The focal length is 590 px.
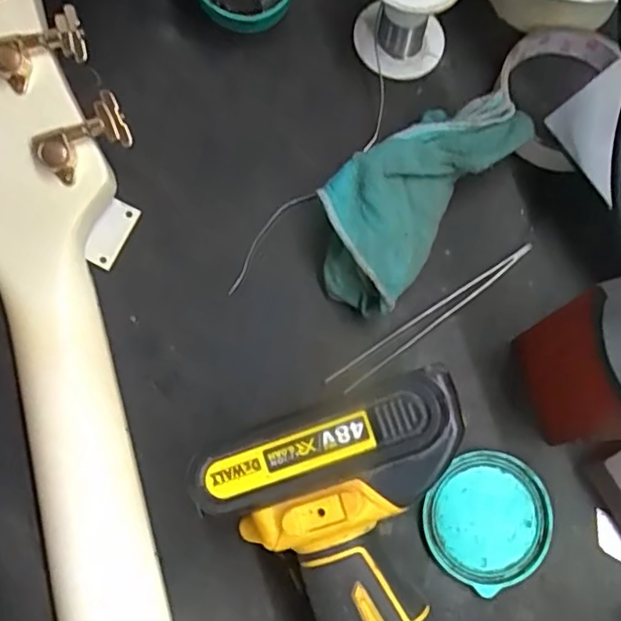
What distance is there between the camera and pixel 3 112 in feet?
0.99

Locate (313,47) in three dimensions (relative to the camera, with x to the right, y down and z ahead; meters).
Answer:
(0.003, -0.158, 0.368)

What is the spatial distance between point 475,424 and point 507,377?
0.03m

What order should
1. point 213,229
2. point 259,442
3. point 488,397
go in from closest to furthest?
point 259,442 → point 488,397 → point 213,229

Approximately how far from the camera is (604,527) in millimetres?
282

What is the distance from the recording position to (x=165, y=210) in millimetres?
336

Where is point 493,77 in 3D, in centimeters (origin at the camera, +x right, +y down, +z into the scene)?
(10.5, -13.3, 33.7)

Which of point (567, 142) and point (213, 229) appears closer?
point (567, 142)

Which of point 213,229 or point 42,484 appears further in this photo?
point 213,229

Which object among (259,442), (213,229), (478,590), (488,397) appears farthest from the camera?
(213,229)

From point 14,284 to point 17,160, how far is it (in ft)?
0.20

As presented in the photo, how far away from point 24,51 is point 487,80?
0.24m

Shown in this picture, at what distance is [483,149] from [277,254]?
0.12 meters

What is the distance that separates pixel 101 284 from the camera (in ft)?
1.04

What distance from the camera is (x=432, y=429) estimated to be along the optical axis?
0.21 metres

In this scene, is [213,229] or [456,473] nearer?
[456,473]

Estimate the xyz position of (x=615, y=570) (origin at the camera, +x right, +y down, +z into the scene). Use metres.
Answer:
(0.153, 0.131, 0.277)

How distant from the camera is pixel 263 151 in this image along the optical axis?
13.26 inches

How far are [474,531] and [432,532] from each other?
2.2 centimetres

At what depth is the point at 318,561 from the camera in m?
0.23

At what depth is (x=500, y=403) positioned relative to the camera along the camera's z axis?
0.30 metres

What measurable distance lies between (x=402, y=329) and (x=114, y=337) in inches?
5.86

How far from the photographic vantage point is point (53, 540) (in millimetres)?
272
